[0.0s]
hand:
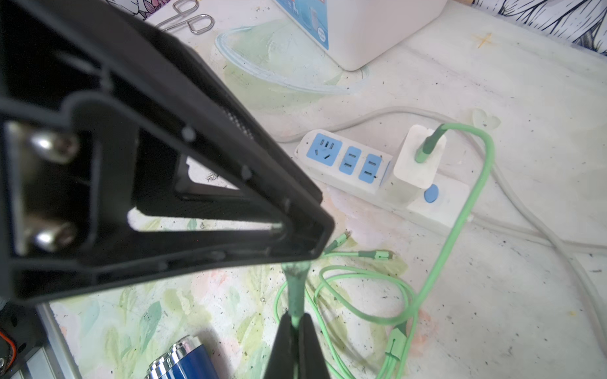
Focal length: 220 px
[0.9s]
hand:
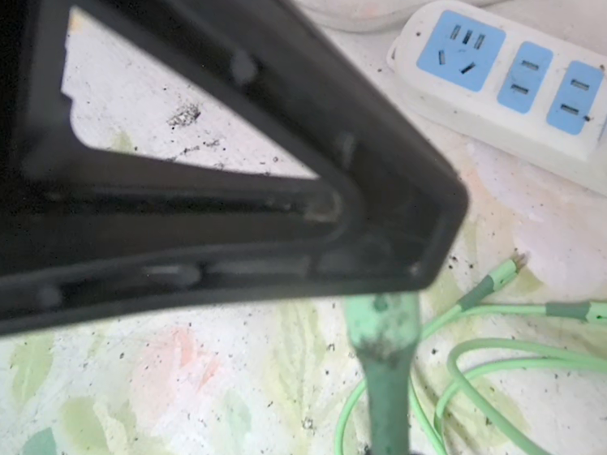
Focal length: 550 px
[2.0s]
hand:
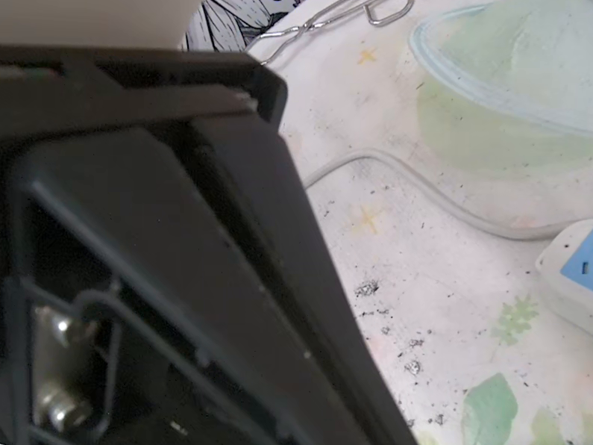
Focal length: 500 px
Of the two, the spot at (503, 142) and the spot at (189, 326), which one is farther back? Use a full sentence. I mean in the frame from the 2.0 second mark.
Depth comparison of the spot at (503, 142) and the spot at (189, 326): the farther is the spot at (503, 142).

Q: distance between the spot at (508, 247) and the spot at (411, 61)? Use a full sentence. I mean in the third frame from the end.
Going straight from the spot at (508, 247) to the spot at (411, 61) covers 262 mm.

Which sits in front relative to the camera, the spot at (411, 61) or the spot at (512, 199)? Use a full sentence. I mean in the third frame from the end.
Of the spot at (411, 61) and the spot at (512, 199), the camera is closer to the spot at (512, 199).

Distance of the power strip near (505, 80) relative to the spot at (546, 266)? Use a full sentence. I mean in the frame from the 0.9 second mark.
Between the spot at (546, 266) and the power strip near (505, 80), the distance is 83 mm.

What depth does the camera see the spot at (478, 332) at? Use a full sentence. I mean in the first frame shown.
The spot at (478, 332) appears at a camera distance of 216 mm.

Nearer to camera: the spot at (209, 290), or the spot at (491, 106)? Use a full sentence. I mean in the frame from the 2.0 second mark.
In the comparison between the spot at (209, 290) and the spot at (491, 106), the closer to the camera is the spot at (209, 290).

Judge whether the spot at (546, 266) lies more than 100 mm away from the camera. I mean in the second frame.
yes

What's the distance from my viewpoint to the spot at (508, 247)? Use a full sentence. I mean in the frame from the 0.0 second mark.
The z-distance from the camera to the spot at (508, 247) is 240 mm.

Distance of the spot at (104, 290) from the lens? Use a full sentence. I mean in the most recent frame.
The z-distance from the camera to the spot at (104, 290) is 79 mm.

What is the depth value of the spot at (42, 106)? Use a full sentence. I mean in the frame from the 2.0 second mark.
From the lens, the spot at (42, 106) is about 83 mm away.

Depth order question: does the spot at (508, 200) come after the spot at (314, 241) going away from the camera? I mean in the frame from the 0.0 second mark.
yes

